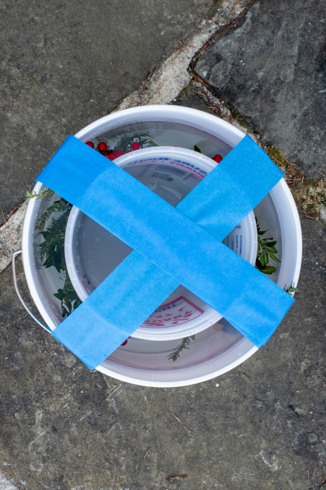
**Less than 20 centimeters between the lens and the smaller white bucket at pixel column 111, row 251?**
No.

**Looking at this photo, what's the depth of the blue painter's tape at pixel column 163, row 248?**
29.8 centimeters.

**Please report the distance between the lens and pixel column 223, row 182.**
31.0 centimeters.

